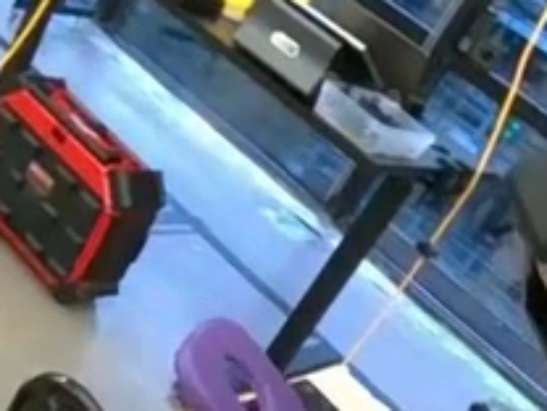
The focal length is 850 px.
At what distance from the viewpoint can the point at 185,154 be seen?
348.3 cm

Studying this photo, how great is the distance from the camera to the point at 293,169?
11.585 ft

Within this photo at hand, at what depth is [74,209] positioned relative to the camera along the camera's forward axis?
2128 millimetres

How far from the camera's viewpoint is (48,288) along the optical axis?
221.3cm

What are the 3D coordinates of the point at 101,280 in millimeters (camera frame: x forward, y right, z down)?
(2182, -445, 195)

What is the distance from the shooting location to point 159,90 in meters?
3.98

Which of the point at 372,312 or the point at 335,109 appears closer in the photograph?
the point at 335,109

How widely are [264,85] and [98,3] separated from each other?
2377 mm

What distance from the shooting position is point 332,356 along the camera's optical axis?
2.63 meters

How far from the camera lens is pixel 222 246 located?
9.798 ft

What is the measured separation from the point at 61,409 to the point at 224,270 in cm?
242.4

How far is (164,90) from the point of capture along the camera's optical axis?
3.86 meters

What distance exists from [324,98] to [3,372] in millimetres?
930

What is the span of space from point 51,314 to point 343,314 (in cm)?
112.2

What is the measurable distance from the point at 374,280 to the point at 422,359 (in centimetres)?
41.9

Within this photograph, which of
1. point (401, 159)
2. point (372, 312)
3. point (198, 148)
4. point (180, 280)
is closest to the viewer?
point (401, 159)

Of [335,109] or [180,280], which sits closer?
[335,109]

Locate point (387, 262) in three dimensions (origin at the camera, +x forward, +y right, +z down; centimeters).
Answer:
(319.5, 42.5, 21.7)

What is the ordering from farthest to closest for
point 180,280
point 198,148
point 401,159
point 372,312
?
point 198,148 > point 372,312 > point 180,280 > point 401,159

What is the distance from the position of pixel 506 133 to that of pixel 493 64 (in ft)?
0.98

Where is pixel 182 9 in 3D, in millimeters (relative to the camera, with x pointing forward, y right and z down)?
(2116, -220, -463)

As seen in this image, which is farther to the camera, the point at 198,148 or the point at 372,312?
the point at 198,148

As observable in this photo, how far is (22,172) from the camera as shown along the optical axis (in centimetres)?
226.3
